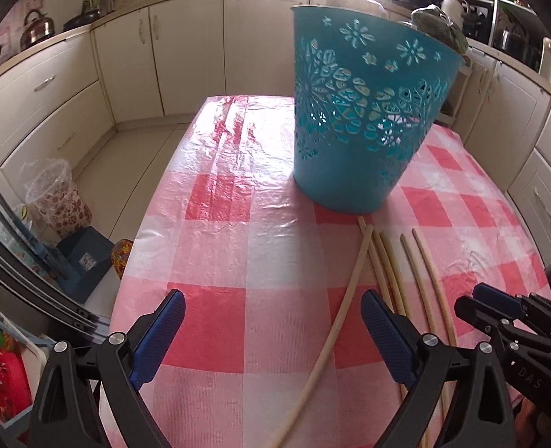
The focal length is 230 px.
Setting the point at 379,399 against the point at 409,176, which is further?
the point at 409,176

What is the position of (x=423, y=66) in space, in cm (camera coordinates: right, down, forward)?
(8.2, -8.7, 8.3)

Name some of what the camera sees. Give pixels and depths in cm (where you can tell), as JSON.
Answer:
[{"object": "teal cut-out plastic basket", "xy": [362, 110], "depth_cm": 11.9}, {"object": "pink-checked tablecloth", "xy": [236, 247], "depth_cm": 16.8}, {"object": "plastic-lined bin", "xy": [59, 199]}, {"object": "blue box", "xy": [85, 262], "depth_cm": 56.9}]

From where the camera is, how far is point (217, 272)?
153 millimetres

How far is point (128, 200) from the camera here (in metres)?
0.78

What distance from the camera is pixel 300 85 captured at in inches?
5.55

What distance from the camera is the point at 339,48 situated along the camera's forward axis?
0.310ft

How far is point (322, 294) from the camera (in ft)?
0.49

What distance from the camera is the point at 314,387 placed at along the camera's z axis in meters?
0.11

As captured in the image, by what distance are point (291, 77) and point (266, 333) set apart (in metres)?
1.12

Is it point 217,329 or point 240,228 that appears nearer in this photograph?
point 217,329

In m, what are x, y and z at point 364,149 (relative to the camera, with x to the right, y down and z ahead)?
(0.060, -0.050, 0.140)

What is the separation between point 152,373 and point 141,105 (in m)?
1.38

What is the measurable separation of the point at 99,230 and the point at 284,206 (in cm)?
83.2

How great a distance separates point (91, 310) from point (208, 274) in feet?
2.15

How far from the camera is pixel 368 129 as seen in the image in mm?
127

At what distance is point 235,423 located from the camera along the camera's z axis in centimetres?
9.0

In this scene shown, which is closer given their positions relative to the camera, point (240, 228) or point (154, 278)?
point (154, 278)
